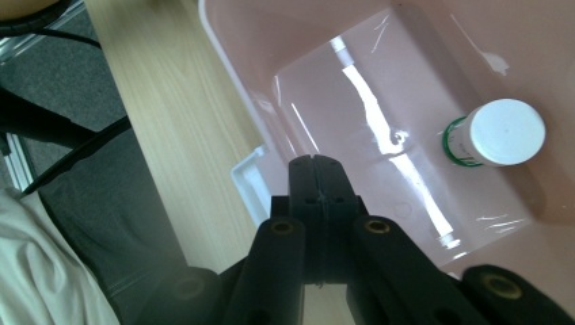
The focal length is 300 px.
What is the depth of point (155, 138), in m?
0.284
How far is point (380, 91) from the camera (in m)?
0.246
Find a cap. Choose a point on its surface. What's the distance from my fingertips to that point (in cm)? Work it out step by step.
Where the fingertips would meet: pixel (310, 179), depth ≈ 11.2 cm
Cap: pixel (506, 133), depth ≈ 17.6 cm
Forward = object depth - fingertip depth = 17.6 - 11.2 = 6.4 cm
Right of the fingertips ≈ 12.3 cm
Down from the fingertips ≈ -2.4 cm
Straight-line distance = sqrt(forward^2 + right^2 + down^2) = sqrt(6.4^2 + 12.3^2 + (-2.4)^2) = 14.1 cm
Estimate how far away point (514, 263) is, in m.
0.222
